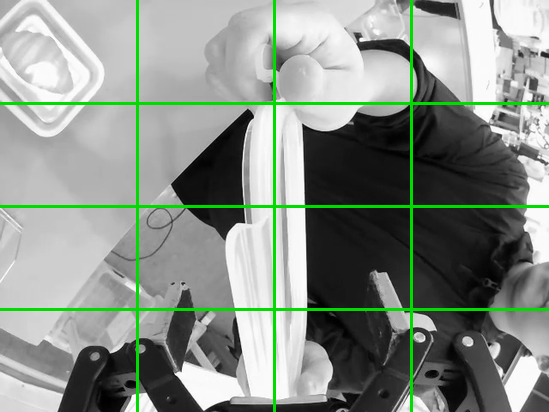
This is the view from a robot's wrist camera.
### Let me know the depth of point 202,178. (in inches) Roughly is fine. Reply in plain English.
Point 202,178 appears at a camera distance of 26 inches.

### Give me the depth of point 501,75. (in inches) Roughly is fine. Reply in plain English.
Point 501,75 has a depth from the camera of 137 inches.

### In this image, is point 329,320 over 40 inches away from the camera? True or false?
False.

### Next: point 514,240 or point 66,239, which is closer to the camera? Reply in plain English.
Looking at point 514,240 and point 66,239, the camera sits closer to point 514,240.

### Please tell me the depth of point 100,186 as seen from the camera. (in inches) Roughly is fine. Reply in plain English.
The distance from the camera to point 100,186 is 18 inches.

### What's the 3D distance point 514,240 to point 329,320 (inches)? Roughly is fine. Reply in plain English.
The segment joining point 514,240 and point 329,320 has a length of 12 inches.

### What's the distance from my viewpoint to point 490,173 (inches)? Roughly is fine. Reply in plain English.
The estimated depth of point 490,173 from the camera is 15 inches.

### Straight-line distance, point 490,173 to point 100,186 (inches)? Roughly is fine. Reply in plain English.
Measured in 3D, the distance from point 490,173 to point 100,186 is 24 inches.

